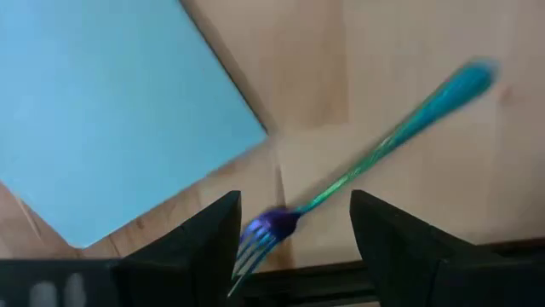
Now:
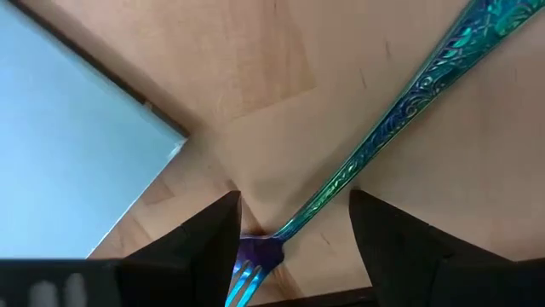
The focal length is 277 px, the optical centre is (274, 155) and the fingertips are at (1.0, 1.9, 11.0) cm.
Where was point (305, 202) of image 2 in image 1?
[319, 191]
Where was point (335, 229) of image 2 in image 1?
[337, 215]
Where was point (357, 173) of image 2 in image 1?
[358, 175]
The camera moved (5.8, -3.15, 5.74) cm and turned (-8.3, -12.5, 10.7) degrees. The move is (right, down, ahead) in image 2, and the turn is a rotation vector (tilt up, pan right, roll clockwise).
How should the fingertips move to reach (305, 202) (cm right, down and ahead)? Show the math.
In image 1: (319, 191)
Lens distortion: small
Without the rotation = (319, 191) rotated by (8.3, 12.5, -10.7) degrees = (386, 136)
Shift in x = 386 - 305 = 81 px
Pixels from centre = 386 - 274 = 112 px
Depth = (focal length * move right - pixels from centre * move ahead) / shift = (277 * 5.8 - 112 * 5.74) / 81 = (1606.6 - 642.88) / 81 = 963.72 / 81 = 11.9 cm
Right of the camera = (x - centre x) * depth / focal length = (305 - 274) * 11.9 / 277 = 1.3 cm
Down from the camera = (y - centre y) * depth / focal length = (202 - 155) * 11.9 / 277 = 2.0 cm
Offset = (right, down, depth) - fingertips = (1.3, 2.0, 11.9) - (1.0, 1.9, 11.0) = (0.3, 0.1, 0.9) cm
Would closing now pinch that exact spot? maybe
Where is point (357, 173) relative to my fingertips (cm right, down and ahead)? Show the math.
In image 1: (358, 175)
Lens distortion: small
Without the rotation = (358, 175) rotated by (8.3, 12.5, -10.7) degrees = (429, 111)
Shift in x = 429 - 357 = 72 px
Pixels from centre = 429 - 274 = 155 px
Depth = (focal length * move right - pixels from centre * move ahead) / shift = (277 * 5.8 - 155 * 5.74) / 72 = (1606.6 - 889.7) / 72 = 716.9 / 72 = 10.0 cm
Right of the camera = (x - centre x) * depth / focal length = (357 - 274) * 10.0 / 277 = 3.0 cm
Down from the camera = (y - centre y) * depth / focal length = (173 - 155) * 10.0 / 277 = 0.6 cm
Offset = (right, down, depth) - fingertips = (3.0, 0.6, 10.0) - (1.0, 1.9, 11.0) = (2.0, -1.3, -1.0) cm
Would closing now pinch that exact spot? maybe
